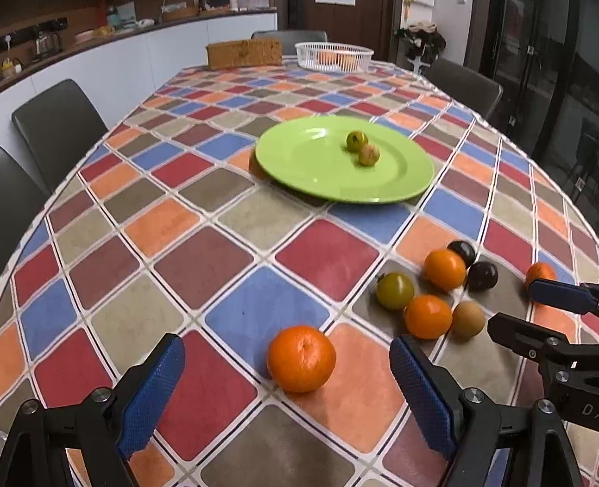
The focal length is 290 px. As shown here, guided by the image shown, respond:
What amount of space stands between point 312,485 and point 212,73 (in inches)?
39.51

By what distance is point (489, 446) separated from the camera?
46mm

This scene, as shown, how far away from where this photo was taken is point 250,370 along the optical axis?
0.549ft

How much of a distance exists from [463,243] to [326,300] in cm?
13.3

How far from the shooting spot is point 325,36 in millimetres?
1096

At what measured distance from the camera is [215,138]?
1.313 feet

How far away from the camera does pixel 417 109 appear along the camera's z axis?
0.55 metres

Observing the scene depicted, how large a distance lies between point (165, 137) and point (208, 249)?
0.29 meters

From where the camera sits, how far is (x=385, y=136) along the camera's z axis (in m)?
0.38

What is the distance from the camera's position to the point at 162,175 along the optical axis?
330 millimetres

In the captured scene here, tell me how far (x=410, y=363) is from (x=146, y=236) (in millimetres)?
254

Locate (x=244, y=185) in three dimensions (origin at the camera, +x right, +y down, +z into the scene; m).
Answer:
(-0.061, -0.065, 0.308)

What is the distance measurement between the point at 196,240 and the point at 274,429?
0.571 feet

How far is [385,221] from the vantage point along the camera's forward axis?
271mm

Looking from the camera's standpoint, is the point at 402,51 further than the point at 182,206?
Yes

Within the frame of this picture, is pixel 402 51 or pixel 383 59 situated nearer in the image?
pixel 402 51

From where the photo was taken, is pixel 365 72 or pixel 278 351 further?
pixel 365 72

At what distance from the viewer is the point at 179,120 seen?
0.47m

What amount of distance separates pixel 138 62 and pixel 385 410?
79.32 inches

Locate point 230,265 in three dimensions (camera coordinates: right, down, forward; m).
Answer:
(-0.056, 0.018, 0.228)

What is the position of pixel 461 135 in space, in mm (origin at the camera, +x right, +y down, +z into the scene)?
(317, -215, 466)

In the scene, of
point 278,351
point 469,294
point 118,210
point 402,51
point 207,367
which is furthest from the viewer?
point 402,51

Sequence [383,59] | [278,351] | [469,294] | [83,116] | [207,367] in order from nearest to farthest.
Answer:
[278,351], [207,367], [469,294], [83,116], [383,59]
